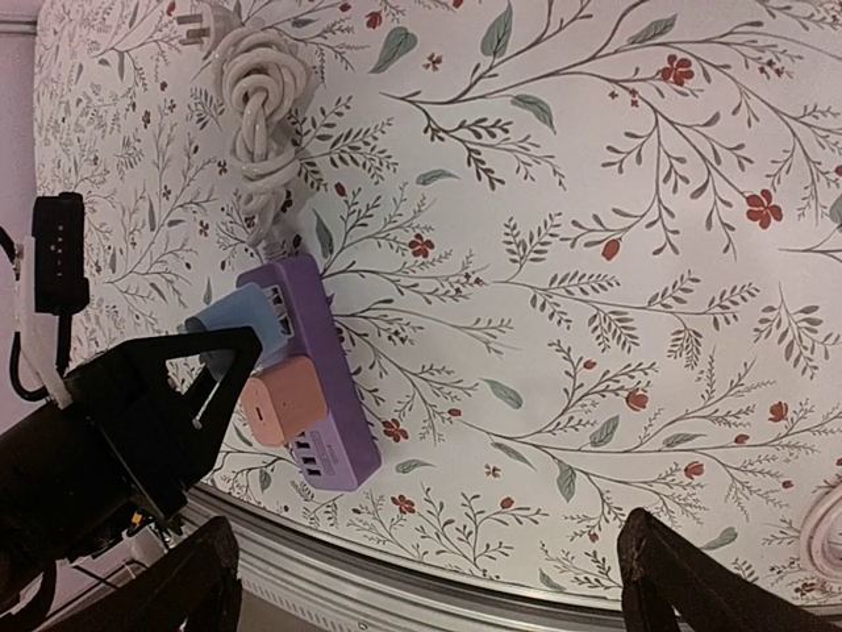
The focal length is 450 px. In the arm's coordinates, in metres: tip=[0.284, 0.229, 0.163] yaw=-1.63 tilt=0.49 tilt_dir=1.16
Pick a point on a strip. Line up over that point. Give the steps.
Strip: at (347, 419)
Going straight down, the gripper lands at: (560, 341)
Offset right in the image ≈ -0.126 m
Offset up in the image ≈ -0.064 m
Image right, in the arm's axes = (cos(yaw), sin(yaw)) = (cos(-1.63), sin(-1.63)) = (-0.059, -0.998)
Image up, in the arm's axes = (-sin(yaw), cos(yaw)) = (0.998, -0.059)
Move = offset right × image right + offset up × image up = -0.126 × (-0.059, -0.998) + (-0.064) × (0.998, -0.059) = (-0.056, 0.130) m
Target = tip + move = (0.284, 0.229) + (-0.056, 0.130) = (0.228, 0.359) m
Length of the move = √((-0.056)² + 0.130²) = 0.142 m
Lined up before the move (within 0.02 m)? 0.142 ≥ 0.02, so no
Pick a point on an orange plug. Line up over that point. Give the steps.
Orange plug: at (284, 403)
Going straight down, the gripper lands at: (560, 341)
Offset right in the image ≈ -0.134 m
Offset up in the image ≈ -0.034 m
Image right, in the arm's axes = (cos(yaw), sin(yaw)) = (cos(-1.63), sin(-1.63)) = (-0.059, -0.998)
Image up, in the arm's axes = (-sin(yaw), cos(yaw)) = (0.998, -0.059)
Move = offset right × image right + offset up × image up = -0.134 × (-0.059, -0.998) + (-0.034) × (0.998, -0.059) = (-0.026, 0.136) m
Target = tip + move = (0.284, 0.229) + (-0.026, 0.136) = (0.258, 0.365) m
Length of the move = √((-0.026)² + 0.136²) = 0.138 m
Lined up before the move (within 0.02 m)? 0.138 ≥ 0.02, so no
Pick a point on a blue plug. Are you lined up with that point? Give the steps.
Blue plug: at (250, 303)
Going straight down, the gripper lands at: (560, 341)
Offset right in the image ≈ -0.153 m
Offset up in the image ≈ 0.021 m
Image right, in the arm's axes = (cos(yaw), sin(yaw)) = (cos(-1.63), sin(-1.63)) = (-0.059, -0.998)
Image up, in the arm's axes = (-sin(yaw), cos(yaw)) = (0.998, -0.059)
Move = offset right × image right + offset up × image up = -0.153 × (-0.059, -0.998) + 0.021 × (0.998, -0.059) = (0.030, 0.151) m
Target = tip + move = (0.284, 0.229) + (0.030, 0.151) = (0.314, 0.380) m
Length of the move = √(0.030² + 0.151²) = 0.154 m
Lined up (within 0.02 m)? 0.154 ≥ 0.02, so no
